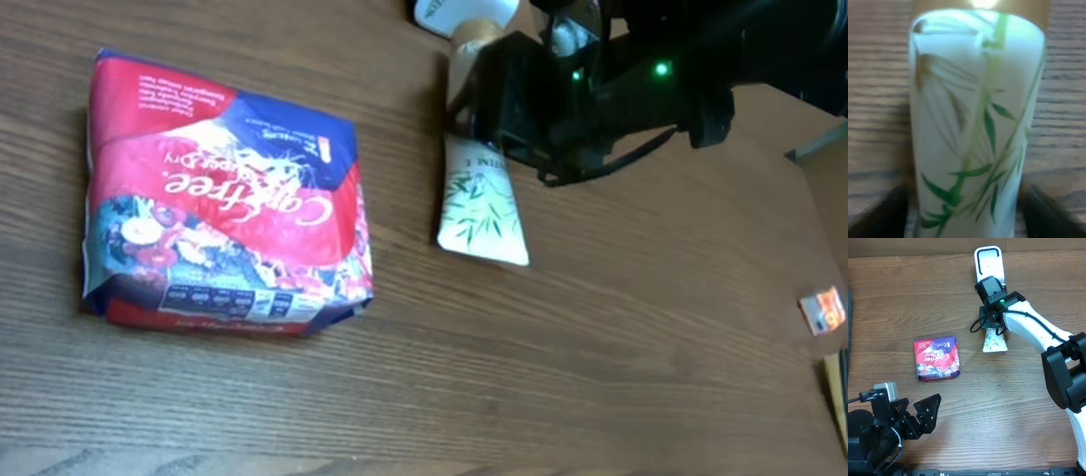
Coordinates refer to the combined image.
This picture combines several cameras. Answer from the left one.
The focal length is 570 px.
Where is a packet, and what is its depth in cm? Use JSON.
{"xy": [228, 201], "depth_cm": 26.1}
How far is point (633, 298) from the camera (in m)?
0.532
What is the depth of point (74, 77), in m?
0.299
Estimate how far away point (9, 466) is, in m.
0.231
